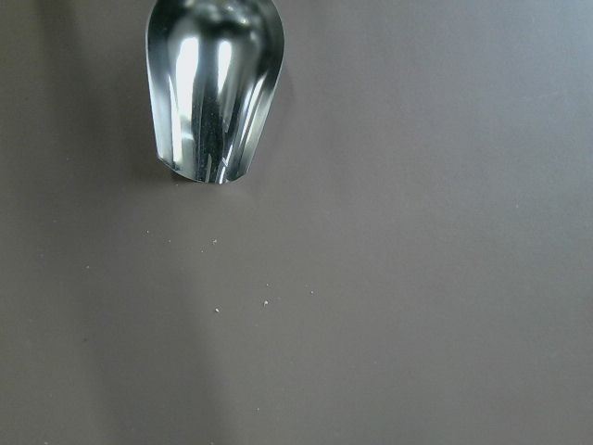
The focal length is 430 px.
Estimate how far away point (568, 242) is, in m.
0.35
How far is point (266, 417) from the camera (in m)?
0.34
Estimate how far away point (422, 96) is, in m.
0.34
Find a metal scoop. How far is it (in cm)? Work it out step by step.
Pixel: (215, 51)
Edge pixels: (150, 91), (273, 91)
Size in pixels = 273 - 150 = 123 px
Actual size: about 8.6 cm
Distance = focal length * actual size / size in pixels = 430 * 8.6 / 123 = 30.1 cm
